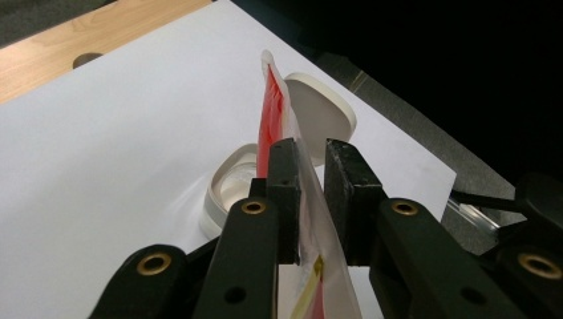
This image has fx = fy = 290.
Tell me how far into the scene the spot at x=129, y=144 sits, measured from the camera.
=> ~332 mm
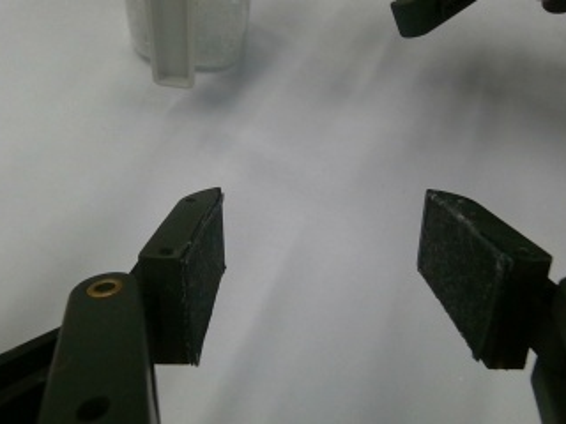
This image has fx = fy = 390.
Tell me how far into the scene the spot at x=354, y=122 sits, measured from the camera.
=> ~249 mm
